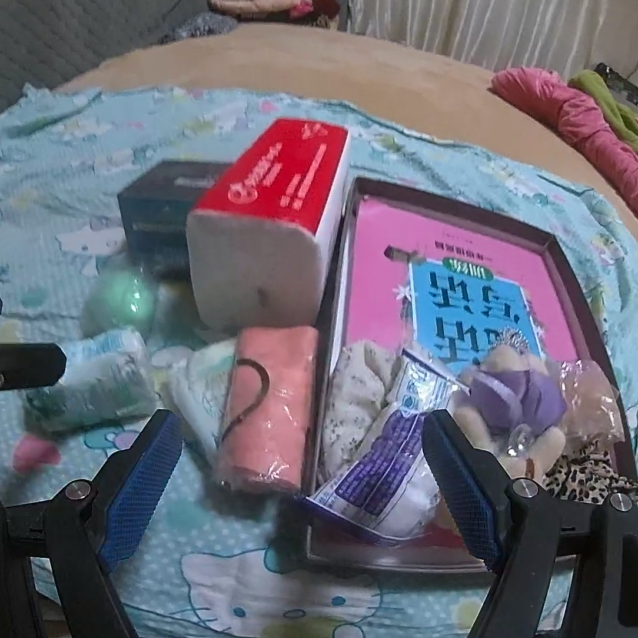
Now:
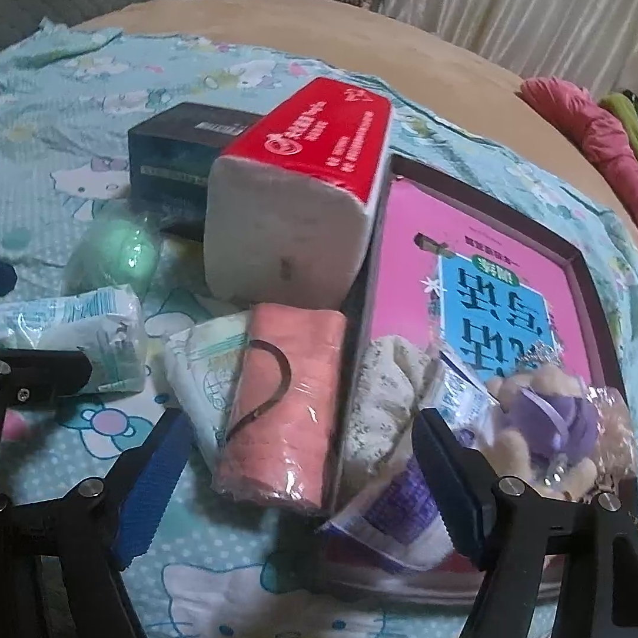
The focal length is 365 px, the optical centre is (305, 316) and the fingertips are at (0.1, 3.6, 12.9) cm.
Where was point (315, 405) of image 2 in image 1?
[291, 405]
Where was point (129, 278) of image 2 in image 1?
[132, 320]
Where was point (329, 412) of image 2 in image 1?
[305, 410]
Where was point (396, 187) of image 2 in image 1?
[364, 207]
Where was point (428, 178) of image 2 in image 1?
[394, 193]
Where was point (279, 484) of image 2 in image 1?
[263, 470]
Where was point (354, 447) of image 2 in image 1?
[331, 439]
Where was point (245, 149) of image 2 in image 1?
[211, 202]
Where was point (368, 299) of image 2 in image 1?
[336, 312]
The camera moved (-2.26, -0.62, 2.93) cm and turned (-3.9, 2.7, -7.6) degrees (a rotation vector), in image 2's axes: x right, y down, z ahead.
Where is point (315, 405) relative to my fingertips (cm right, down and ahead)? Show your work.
Match in image 1: (291, 405)
Lens distortion: small
With the camera's turn undone = (291, 405) rotated by (3.9, -2.7, 7.6) degrees = (264, 376)
Disparity in x = 264 - 315 = -51 px
Pixels from centre = 264 - 305 = -41 px
Depth = (focal length * move right - pixels from centre * move ahead) / disparity = (365 * (-2.26) - (-41) * 2.93) / (-51) = (-824.9 - (-120.13)) / (-51) = -704.77 / (-51) = 13.8 cm
Right of the camera = (x - centre x) * depth / focal length = (315 - 305) * 13.8 / 365 = 0.4 cm
Down from the camera = (y - centre y) * depth / focal length = (405 - 316) * 13.8 / 365 = 3.4 cm
Offset = (right, down, depth) - fingertips = (0.4, 3.4, 13.8) - (0.1, 3.6, 12.9) = (0.3, -0.2, 0.9) cm
If I closed now, would that point be between the fingertips? maybe
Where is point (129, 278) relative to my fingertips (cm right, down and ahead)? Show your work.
Match in image 1: (132, 320)
Lens distortion: too large to triangulate
Depth ~ 15.9 cm
Right of the camera ~ -8.4 cm
Down from the camera ~ -1.8 cm
Offset = (right, down, depth) - fingertips = (-8.4, -1.8, 15.9) - (0.1, 3.6, 12.9) = (-8.5, -5.4, 3.0) cm
If I closed now, would that point be between the fingertips? no
